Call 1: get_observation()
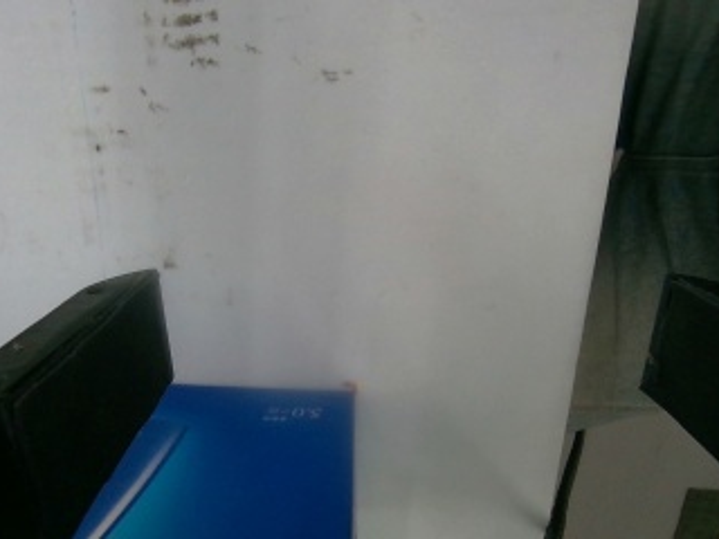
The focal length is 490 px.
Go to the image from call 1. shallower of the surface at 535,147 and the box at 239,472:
box at 239,472
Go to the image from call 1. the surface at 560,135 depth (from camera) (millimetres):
278
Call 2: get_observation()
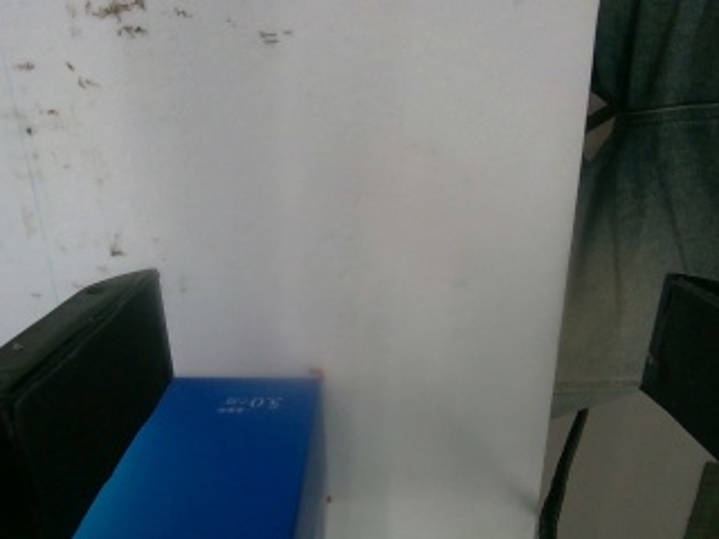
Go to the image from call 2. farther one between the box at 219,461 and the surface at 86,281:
surface at 86,281
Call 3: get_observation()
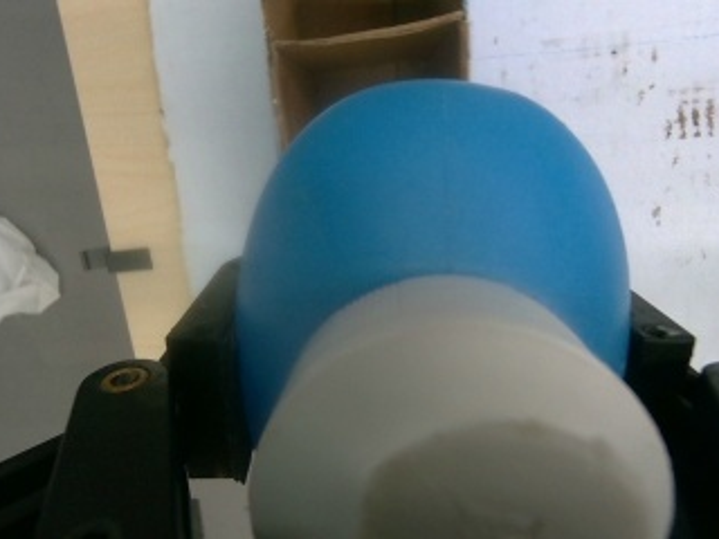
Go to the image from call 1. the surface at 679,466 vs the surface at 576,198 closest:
surface at 576,198
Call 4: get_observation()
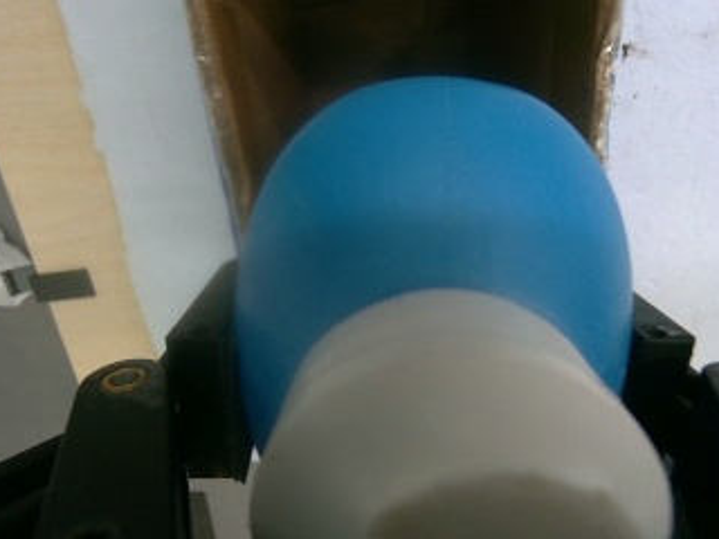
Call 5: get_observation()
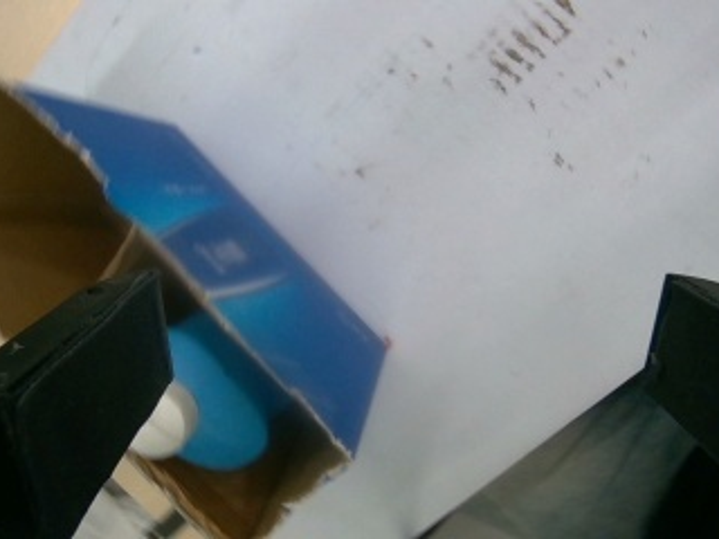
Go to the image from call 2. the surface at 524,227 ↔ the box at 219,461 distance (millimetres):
198
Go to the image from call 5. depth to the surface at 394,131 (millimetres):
363
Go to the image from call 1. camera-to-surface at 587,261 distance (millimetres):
298
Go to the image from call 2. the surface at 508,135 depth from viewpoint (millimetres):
256
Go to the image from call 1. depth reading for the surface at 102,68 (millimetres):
265
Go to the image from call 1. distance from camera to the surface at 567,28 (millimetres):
264
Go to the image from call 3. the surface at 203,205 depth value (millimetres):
439
